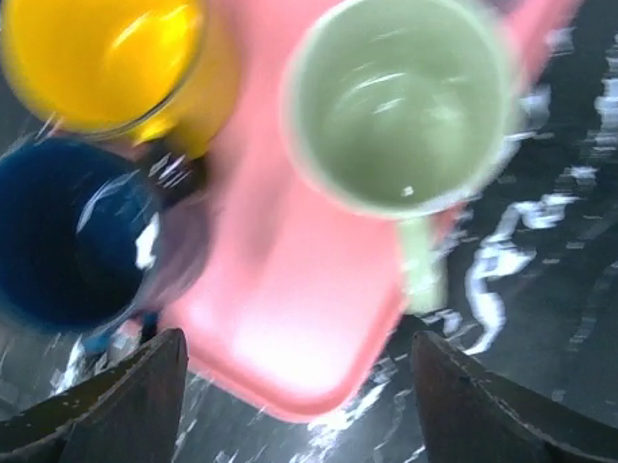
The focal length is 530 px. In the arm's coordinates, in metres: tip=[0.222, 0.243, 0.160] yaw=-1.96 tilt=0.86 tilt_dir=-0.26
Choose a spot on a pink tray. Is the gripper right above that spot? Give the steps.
Pink tray: pixel (298, 307)
Where the gripper would land: (341, 299)
Error right in the picture ≈ -0.024 m
Error up in the picture ≈ -0.004 m
Picture right, in the arm's axes = (cos(yaw), sin(yaw)) = (cos(-1.96), sin(-1.96)) = (-0.379, -0.925)
Picture up, in the arm's axes = (-sin(yaw), cos(yaw)) = (0.925, -0.379)
Move = error right × picture right + error up × picture up = -0.024 × (-0.379, -0.925) + (-0.004) × (0.925, -0.379) = (0.005, 0.024) m
Target = tip + move = (0.222, 0.243) + (0.005, 0.024) = (0.227, 0.267) m
Distance to move = √(0.005² + 0.024²) = 0.025 m
Lined up (within 0.02 m)? 0.025 ≥ 0.02, so no
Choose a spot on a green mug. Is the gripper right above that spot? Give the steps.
Green mug: pixel (400, 97)
Where the gripper would land: (341, 299)
Error right in the picture ≈ 0.032 m
Error up in the picture ≈ 0.108 m
Picture right, in the arm's axes = (cos(yaw), sin(yaw)) = (cos(-1.96), sin(-1.96)) = (-0.379, -0.925)
Picture up, in the arm's axes = (-sin(yaw), cos(yaw)) = (0.925, -0.379)
Move = error right × picture right + error up × picture up = 0.032 × (-0.379, -0.925) + 0.108 × (0.925, -0.379) = (0.088, -0.071) m
Target = tip + move = (0.222, 0.243) + (0.088, -0.071) = (0.310, 0.172) m
Distance to move = √(0.088² + (-0.071)²) = 0.113 m
Lined up (within 0.02 m)? 0.113 ≥ 0.02, so no
